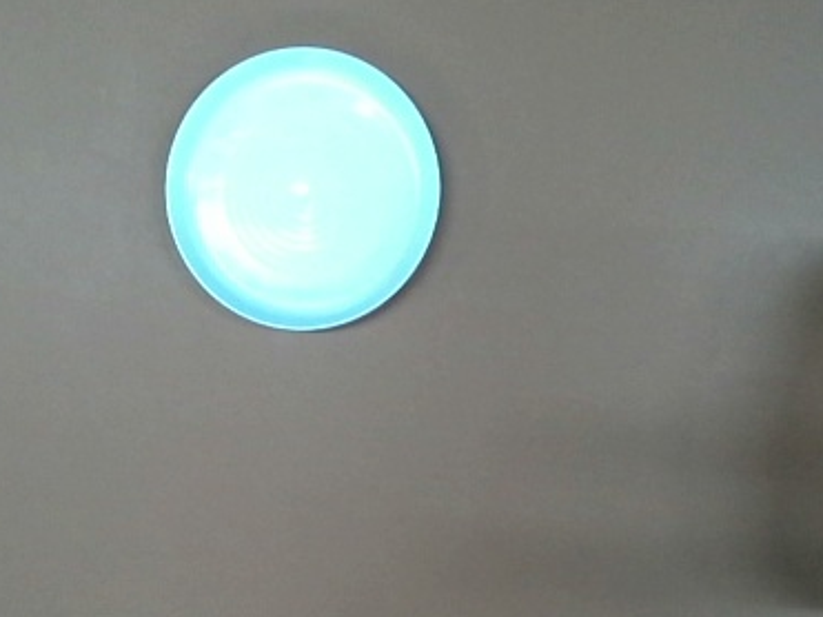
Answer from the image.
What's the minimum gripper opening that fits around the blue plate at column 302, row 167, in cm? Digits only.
18.4
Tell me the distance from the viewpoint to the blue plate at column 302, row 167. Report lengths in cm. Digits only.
58.2
